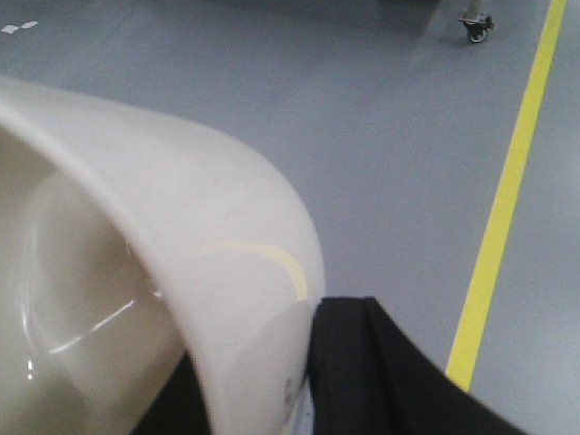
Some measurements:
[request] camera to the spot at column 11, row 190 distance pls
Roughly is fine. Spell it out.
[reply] fifteen centimetres
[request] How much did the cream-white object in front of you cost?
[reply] I can't tell its price from the photo.
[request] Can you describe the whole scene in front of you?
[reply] A smooth, cream-white curved object, hollow like a container, fills the left side of my view, with a blurry black shape next to it at the bottom. Behind them is a plain grey floor with a yellow line running along the right side. A caster wheel is visible near the top, beside a dark area at the edge of the view.
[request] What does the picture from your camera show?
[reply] It shows a close-up of a cream-white curved object and a black shape above a grey floor marked with a yellow line.
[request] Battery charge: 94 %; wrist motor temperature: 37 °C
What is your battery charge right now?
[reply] My battery charge is 94 %.
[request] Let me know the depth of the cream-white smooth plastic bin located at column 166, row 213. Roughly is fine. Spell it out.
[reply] nine centimetres
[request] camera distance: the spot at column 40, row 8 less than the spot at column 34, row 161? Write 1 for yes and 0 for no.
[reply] 0
